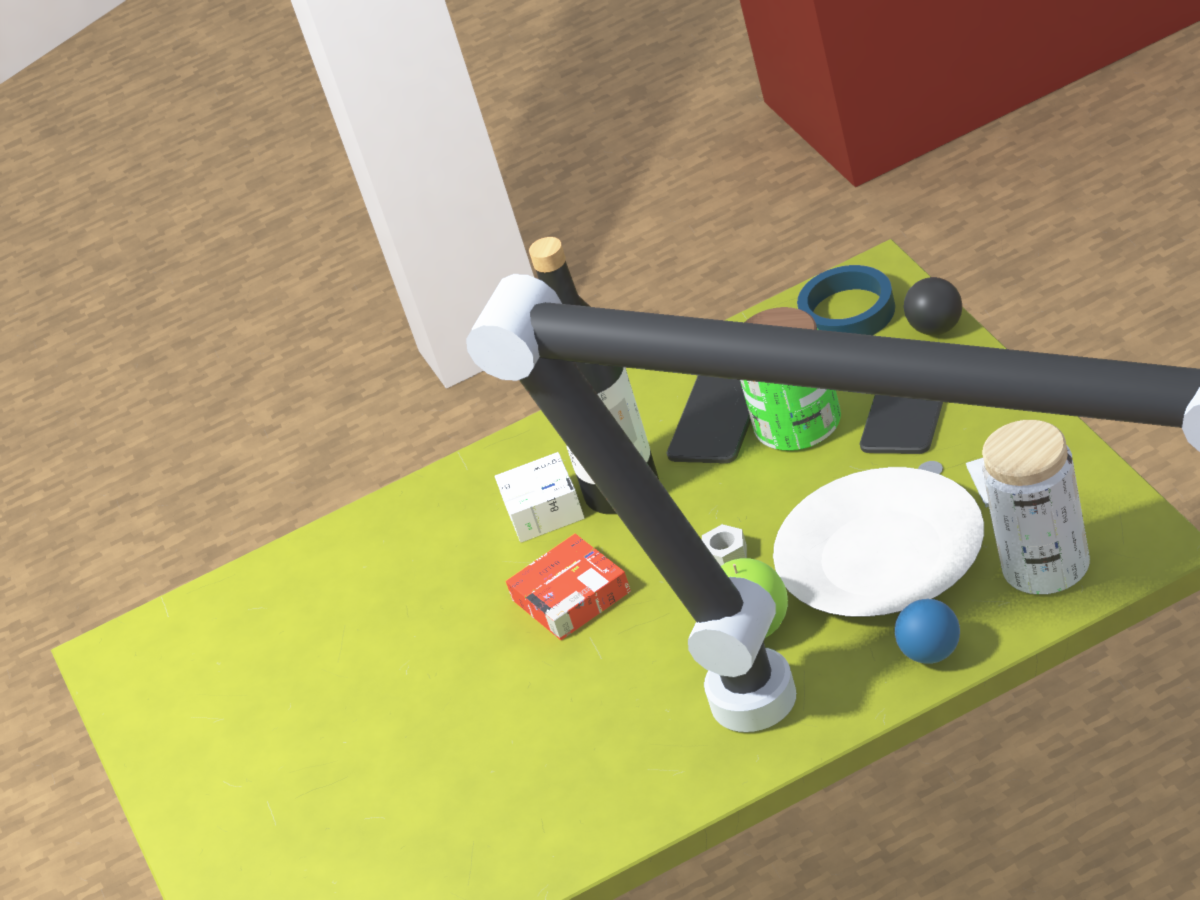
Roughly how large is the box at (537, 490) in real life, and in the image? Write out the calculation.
True size ≈ 7.1 cm
Endpoints: (527, 464), (552, 530)
Size in the image = sqrt((552 - 527)^2 + (530 - 464)^2) = 71 px
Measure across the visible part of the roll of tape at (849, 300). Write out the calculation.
True size ≈ 10.0 cm
Endpoints: (797, 300), (893, 300)
Size in the image = 893 - 797 = 96 px
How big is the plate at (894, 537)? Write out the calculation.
True size ≈ 19.3 cm
Endpoints: (775, 564), (981, 518)
Size in the image = sqrt((981 - 775)^2 + (564 - 518)^2) = 211 px
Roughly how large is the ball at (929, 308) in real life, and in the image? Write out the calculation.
True size ≈ 5.7 cm
Endpoints: (912, 326), (953, 285)
Size in the image = sqrt((953 - 912)^2 + (326 - 285)^2) = 58 px
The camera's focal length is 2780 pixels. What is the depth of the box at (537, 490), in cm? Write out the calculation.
Depth = focal length * true size / size in the image = 2780 * 7.1 / 71 = 278.0 cm
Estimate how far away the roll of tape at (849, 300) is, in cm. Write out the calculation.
Depth = focal length * true size / size in the image = 2780 * 10.0 / 96 = 289.6 cm
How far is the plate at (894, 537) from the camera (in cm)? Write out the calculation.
Depth = focal length * true size / size in the image = 2780 * 19.3 / 211 = 254.3 cm
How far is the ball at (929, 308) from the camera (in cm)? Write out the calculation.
Depth = focal length * true size / size in the image = 2780 * 5.7 / 58 = 273.2 cm
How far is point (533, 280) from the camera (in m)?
2.233
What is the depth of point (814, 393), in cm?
265.2
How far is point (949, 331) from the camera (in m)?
2.774
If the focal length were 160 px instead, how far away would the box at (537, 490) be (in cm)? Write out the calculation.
Depth = focal length * true size / size in the image = 160 * 7.1 / 71 = 16.0 cm
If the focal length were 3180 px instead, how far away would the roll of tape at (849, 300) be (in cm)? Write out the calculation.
Depth = focal length * true size / size in the image = 3180 * 10.0 / 96 = 331.2 cm
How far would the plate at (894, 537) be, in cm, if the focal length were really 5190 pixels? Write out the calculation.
Depth = focal length * true size / size in the image = 5190 * 19.3 / 211 = 474.7 cm
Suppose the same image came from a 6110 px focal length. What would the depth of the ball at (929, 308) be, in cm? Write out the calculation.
Depth = focal length * true size / size in the image = 6110 * 5.7 / 58 = 600.5 cm
